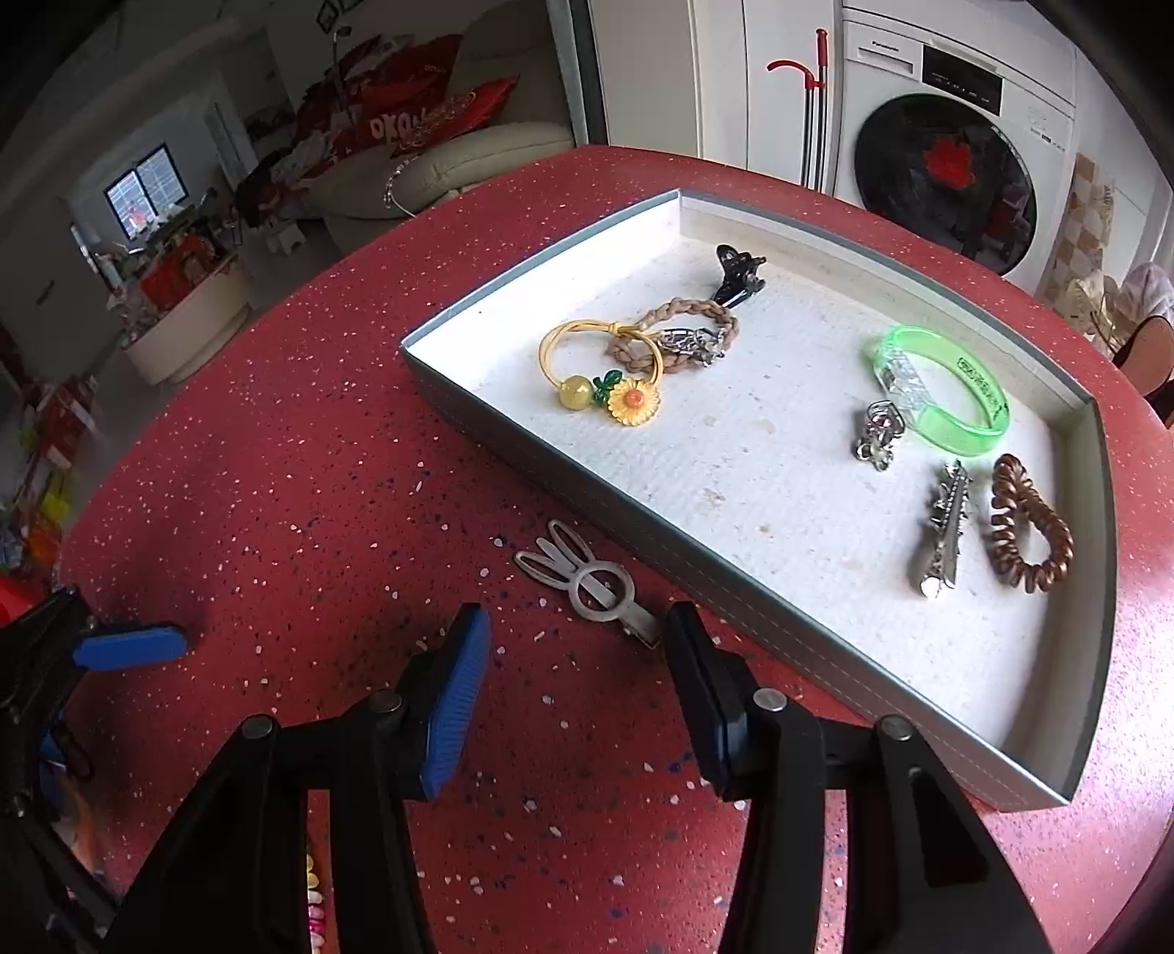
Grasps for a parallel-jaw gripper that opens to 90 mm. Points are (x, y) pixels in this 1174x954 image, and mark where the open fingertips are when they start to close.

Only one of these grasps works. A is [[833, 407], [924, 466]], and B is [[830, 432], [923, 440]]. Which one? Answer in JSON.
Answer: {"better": "A", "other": "slips"}

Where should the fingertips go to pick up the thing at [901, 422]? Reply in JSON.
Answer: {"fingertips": [[837, 415], [919, 457]]}

